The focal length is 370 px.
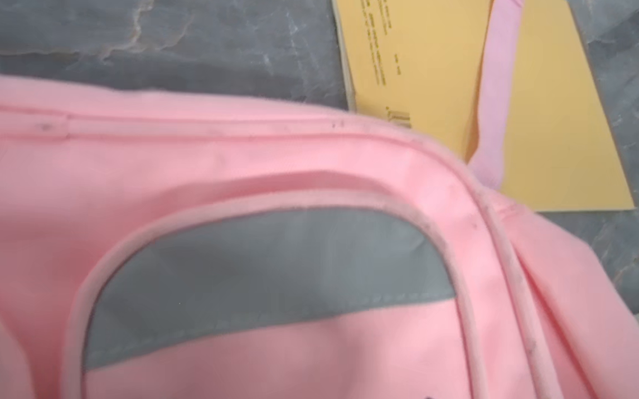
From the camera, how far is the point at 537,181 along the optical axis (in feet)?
0.831

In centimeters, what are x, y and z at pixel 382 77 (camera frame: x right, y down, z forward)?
(3.4, -6.2, 20.9)

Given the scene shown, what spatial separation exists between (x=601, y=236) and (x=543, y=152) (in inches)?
2.93

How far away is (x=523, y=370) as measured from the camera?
0.486ft

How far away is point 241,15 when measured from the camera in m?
0.182

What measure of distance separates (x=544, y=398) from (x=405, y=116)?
13.4 centimetres

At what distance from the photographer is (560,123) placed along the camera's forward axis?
285mm

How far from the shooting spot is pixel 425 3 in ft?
0.806

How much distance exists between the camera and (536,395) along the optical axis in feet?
0.482

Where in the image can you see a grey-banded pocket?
(270, 271)

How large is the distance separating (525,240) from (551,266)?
0.046 feet

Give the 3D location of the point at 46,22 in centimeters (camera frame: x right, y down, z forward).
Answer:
(-10.5, -6.4, 13.9)

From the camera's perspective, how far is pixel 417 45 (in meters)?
0.230

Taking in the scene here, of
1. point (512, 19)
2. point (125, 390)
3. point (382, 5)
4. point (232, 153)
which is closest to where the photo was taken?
point (125, 390)

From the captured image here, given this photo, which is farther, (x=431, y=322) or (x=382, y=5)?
(x=382, y=5)

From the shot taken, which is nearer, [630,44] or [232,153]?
[232,153]

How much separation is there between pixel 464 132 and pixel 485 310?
113 millimetres

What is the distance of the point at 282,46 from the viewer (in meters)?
0.189
